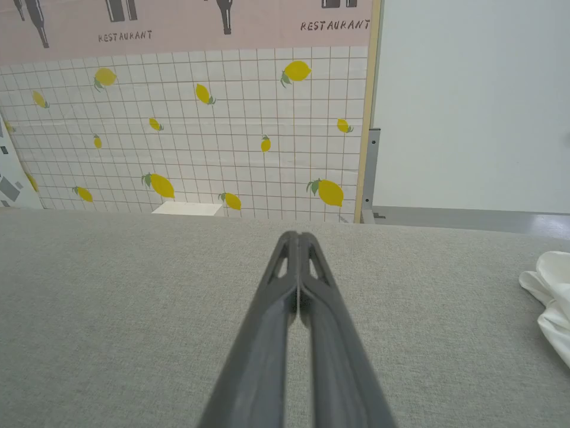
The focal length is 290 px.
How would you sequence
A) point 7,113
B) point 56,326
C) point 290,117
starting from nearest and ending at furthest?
point 56,326 → point 290,117 → point 7,113

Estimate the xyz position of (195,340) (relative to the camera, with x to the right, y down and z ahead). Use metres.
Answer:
(-0.076, 0.108, 0.248)

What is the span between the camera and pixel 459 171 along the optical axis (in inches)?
39.90

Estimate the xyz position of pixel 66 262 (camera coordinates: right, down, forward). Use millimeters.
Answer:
(-273, 61, 361)

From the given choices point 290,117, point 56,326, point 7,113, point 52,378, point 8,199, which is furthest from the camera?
point 8,199

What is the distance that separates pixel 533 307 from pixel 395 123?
0.823 meters

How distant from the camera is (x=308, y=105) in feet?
2.735

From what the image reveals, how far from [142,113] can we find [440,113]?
0.967 m

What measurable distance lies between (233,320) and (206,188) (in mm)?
811

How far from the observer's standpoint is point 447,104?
925 mm

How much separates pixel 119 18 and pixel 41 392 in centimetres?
96.4

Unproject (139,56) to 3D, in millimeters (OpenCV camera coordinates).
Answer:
(-430, -468, 852)

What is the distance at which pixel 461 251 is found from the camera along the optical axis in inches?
14.28

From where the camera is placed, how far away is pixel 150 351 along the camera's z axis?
0.240 metres

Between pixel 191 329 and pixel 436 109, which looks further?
pixel 436 109

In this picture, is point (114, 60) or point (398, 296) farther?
point (114, 60)

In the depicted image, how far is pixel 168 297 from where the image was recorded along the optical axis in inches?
11.68

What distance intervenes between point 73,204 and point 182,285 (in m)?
1.141

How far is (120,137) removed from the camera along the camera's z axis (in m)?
0.988

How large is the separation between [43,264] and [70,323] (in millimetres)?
139

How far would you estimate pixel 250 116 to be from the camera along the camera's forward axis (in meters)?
0.879

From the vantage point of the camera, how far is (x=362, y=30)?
727mm

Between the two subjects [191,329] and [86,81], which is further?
[86,81]
